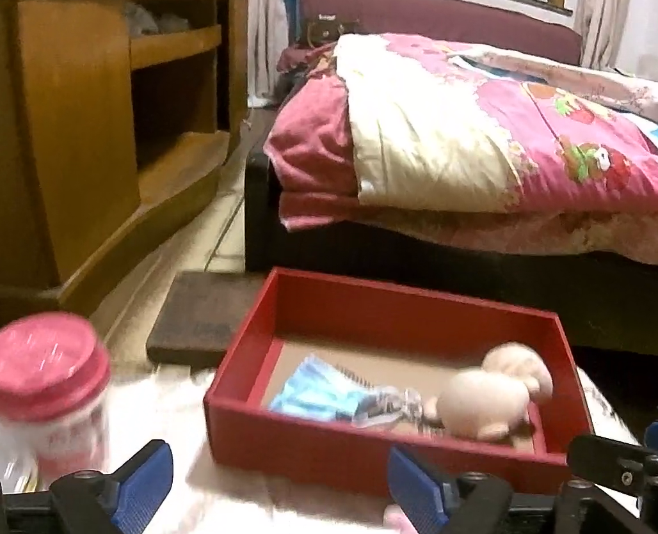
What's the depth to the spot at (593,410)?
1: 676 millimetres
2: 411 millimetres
2
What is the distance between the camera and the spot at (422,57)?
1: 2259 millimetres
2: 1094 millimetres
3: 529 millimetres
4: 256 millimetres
2
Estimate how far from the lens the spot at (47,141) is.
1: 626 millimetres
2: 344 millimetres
1
